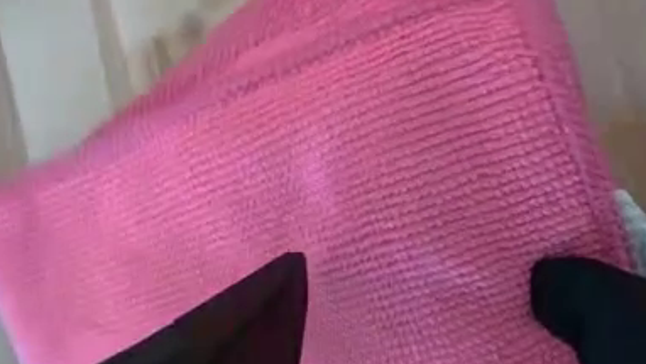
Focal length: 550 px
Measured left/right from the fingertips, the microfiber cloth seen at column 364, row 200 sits 1.6 centimeters left.
